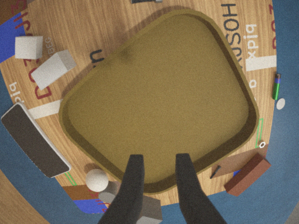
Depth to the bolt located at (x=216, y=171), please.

30.0 cm.

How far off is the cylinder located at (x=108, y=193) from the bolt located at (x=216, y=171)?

20.0 cm.

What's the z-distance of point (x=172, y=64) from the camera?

21.5 cm.

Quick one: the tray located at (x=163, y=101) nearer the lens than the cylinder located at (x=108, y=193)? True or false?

True.

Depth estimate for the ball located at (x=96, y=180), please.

25.8 cm.

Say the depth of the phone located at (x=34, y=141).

25.3 cm.

